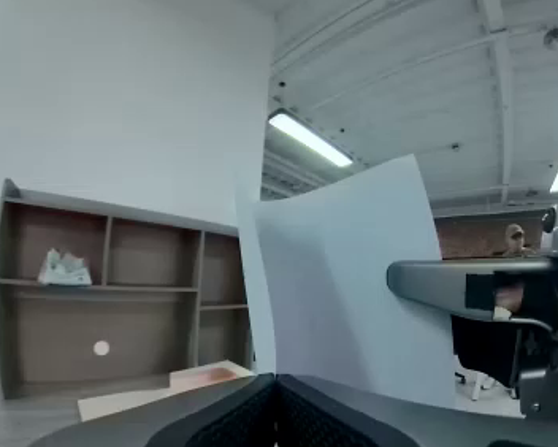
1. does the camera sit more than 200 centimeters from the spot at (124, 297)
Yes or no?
no
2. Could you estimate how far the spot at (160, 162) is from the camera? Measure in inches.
34.3 inches
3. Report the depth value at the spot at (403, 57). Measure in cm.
170.7 centimeters
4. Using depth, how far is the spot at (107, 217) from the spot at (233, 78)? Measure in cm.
96.3 centimeters
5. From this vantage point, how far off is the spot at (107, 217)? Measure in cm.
61.9 centimeters
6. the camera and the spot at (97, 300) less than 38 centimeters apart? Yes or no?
no
